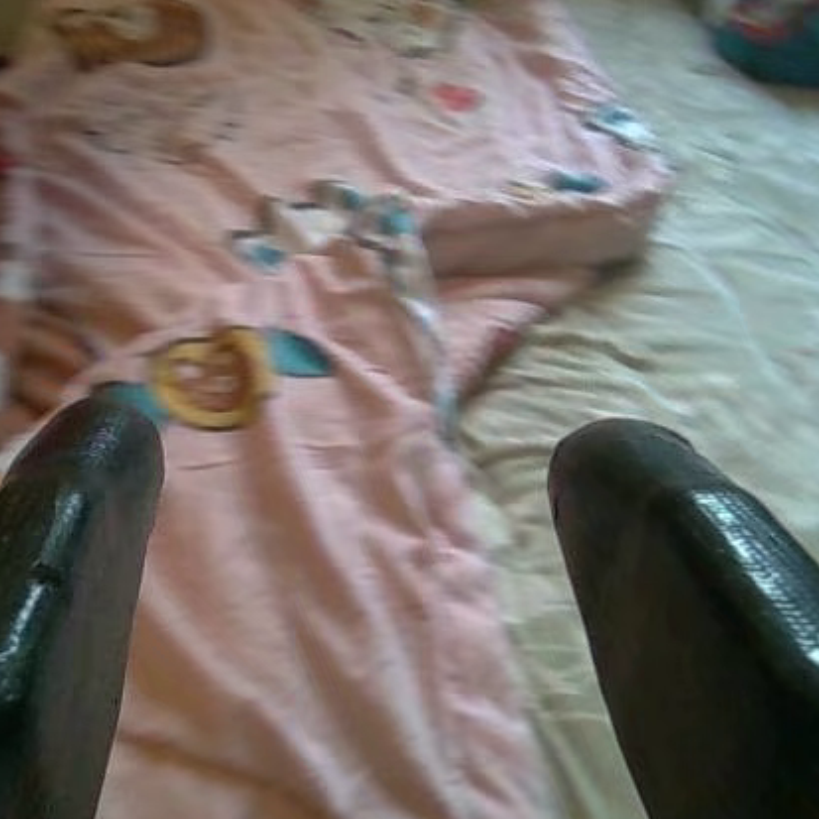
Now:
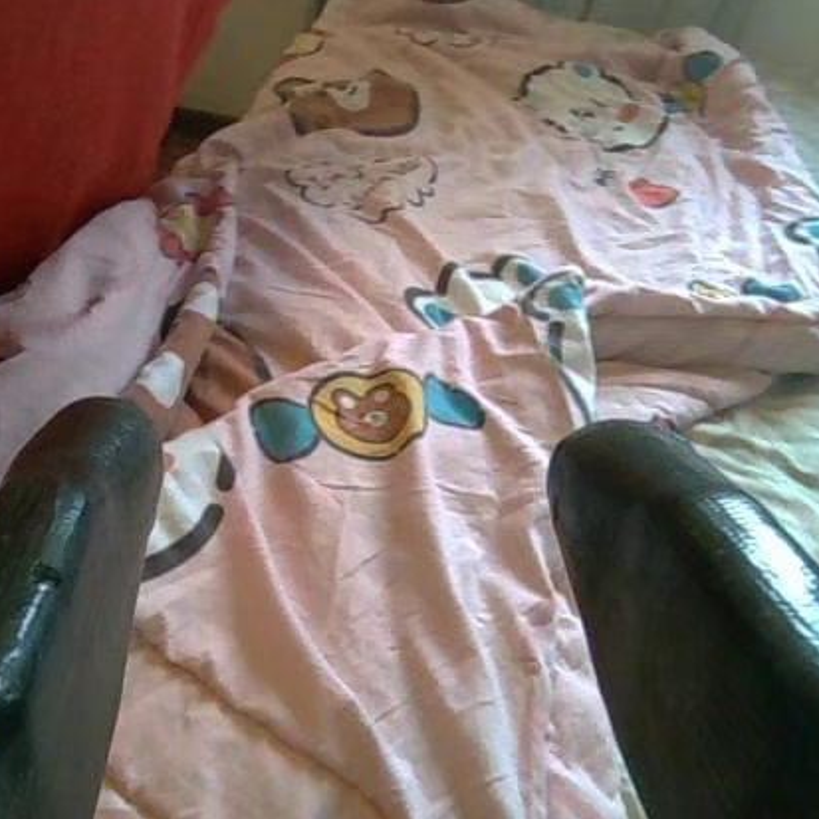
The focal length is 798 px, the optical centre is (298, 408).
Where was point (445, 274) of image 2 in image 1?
[264, 210]
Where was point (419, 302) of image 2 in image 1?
[244, 245]
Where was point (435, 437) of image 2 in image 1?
[286, 393]
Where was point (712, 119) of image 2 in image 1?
[499, 14]
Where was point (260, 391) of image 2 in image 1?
[95, 375]
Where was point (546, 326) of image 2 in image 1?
[380, 255]
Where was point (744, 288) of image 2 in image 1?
[557, 185]
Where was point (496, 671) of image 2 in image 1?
[390, 626]
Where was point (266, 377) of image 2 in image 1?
[95, 358]
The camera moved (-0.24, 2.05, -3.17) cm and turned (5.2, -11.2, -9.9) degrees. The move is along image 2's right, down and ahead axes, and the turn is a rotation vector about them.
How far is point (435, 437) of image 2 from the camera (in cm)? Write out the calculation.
Same point in image 1: (286, 393)
Lens distortion: small
With the camera's turn undone = (286, 393) rotated by (-5.2, 11.2, 9.9) degrees = (440, 478)
Shift in y = 478 - 437 = 41 px
Pixels from centre = 478 - 408 = 70 px
Depth = (focal length * move down - pixels from centre * move ahead) / shift = (798 * 2.05 - 70 * (-3.17)) / 41 = (1635.9 - (-221.9)) / 41 = 1857.8 / 41 = 45.3 cm
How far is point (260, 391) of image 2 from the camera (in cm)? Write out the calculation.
Same point in image 1: (95, 375)
Lens distortion: small
With the camera's turn undone = (95, 375) rotated by (-5.2, 11.2, 9.9) degrees = (257, 427)
Shift in y = 427 - 391 = 36 px
Pixels from centre = 427 - 408 = 19 px
Depth = (focal length * move down - pixels from centre * move ahead) / shift = (798 * 2.05 - 19 * (-3.17)) / 36 = (1635.9 - (-60.23)) / 36 = 1696.13 / 36 = 47.1 cm
